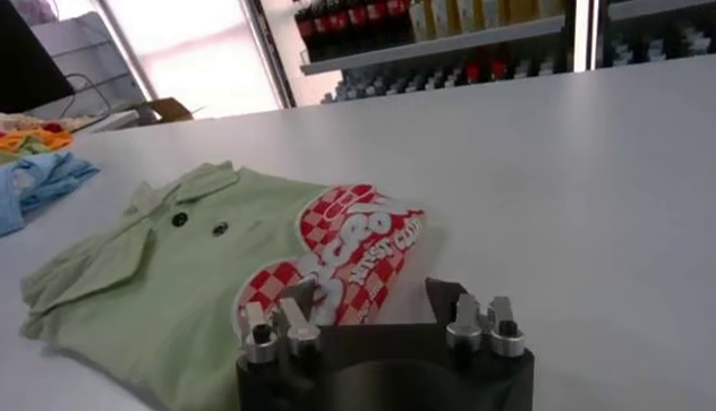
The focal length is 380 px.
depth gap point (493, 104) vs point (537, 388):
27.6 centimeters
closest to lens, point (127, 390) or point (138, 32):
point (127, 390)
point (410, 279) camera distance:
24.9 centimeters
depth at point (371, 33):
127.0 centimeters
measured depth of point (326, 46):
137.4 centimeters
